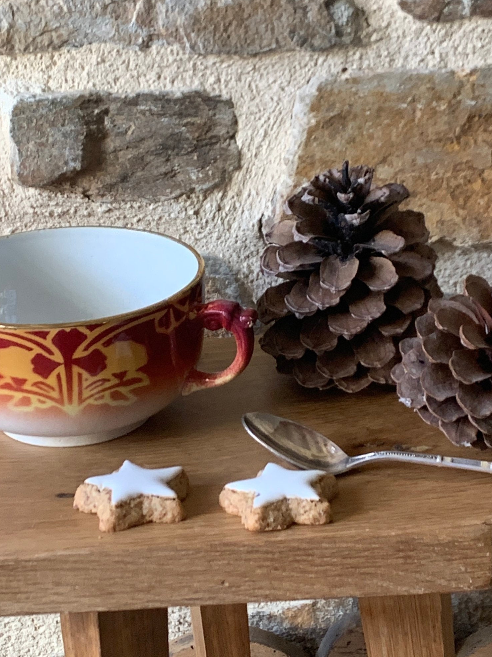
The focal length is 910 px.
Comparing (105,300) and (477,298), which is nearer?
(477,298)

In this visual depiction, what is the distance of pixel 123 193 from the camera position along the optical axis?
1.98 ft

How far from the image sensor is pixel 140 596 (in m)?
0.38

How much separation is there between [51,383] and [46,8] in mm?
261

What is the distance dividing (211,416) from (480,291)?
159 millimetres

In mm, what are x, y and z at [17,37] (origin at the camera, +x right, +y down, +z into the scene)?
(-143, -182, 567)

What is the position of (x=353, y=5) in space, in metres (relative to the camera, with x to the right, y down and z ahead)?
(0.07, -0.20, 0.57)

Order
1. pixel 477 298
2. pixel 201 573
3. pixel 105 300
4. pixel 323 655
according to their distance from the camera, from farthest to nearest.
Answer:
pixel 323 655 → pixel 105 300 → pixel 477 298 → pixel 201 573

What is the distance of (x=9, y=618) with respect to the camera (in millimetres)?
709

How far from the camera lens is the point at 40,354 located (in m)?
0.42

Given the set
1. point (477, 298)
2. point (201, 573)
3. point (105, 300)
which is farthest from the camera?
point (105, 300)

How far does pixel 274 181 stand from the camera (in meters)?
0.61

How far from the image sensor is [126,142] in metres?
0.59

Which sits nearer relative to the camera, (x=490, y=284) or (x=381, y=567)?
(x=381, y=567)

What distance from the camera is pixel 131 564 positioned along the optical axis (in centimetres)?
38

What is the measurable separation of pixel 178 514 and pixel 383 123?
1.02 ft

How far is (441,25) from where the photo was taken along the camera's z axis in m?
0.58

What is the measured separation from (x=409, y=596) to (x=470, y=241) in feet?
0.82

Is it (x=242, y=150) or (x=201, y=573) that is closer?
(x=201, y=573)

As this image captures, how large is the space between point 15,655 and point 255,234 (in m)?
0.39

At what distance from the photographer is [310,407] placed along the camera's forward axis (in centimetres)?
51

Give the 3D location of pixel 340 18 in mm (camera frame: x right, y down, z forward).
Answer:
(59, -194, 572)

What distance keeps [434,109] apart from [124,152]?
203mm
